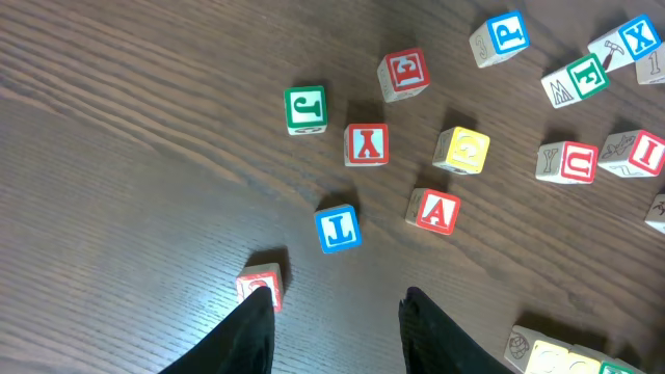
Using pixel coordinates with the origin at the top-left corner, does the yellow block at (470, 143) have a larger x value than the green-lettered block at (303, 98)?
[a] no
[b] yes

[b]

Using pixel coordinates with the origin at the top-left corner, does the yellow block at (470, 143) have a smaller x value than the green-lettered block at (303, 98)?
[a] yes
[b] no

[b]

